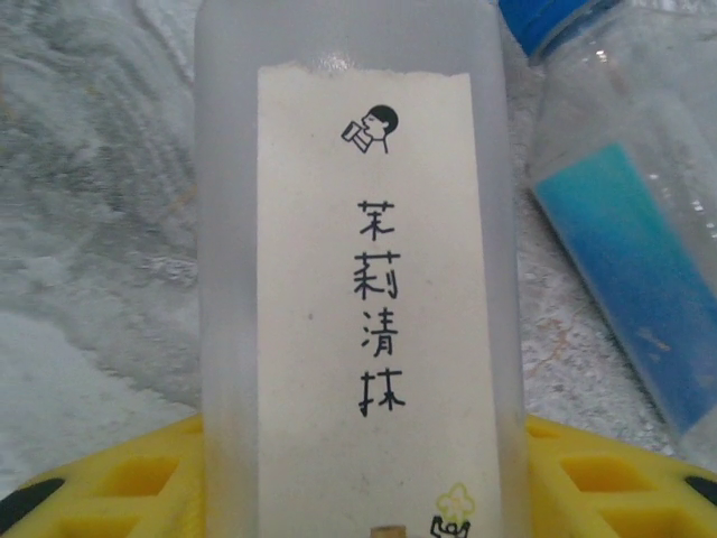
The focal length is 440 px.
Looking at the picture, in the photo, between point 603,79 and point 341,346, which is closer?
point 341,346

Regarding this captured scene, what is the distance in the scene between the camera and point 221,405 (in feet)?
0.21

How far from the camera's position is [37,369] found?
0.356 ft

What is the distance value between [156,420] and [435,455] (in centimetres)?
8.2

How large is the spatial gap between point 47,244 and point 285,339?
3.57 inches

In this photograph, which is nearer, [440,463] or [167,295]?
[440,463]

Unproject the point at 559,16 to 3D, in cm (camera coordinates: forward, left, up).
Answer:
(11.0, -5.0, 6.4)

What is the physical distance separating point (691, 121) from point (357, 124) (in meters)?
0.15

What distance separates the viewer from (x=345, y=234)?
0.06 metres

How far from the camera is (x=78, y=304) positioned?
0.11 metres

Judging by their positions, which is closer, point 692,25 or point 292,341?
point 292,341

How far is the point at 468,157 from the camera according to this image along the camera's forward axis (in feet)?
0.22

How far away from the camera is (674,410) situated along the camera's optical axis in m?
0.12

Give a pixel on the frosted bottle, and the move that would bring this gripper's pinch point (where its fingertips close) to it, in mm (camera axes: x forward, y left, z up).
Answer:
(348,281), offset (-31, 3, 33)

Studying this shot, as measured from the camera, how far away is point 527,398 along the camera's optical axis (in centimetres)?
13.0

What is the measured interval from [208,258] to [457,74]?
0.156ft

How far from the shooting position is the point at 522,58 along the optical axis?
0.15 metres

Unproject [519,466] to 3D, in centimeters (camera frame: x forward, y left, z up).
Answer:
(6.5, -2.3, -3.0)
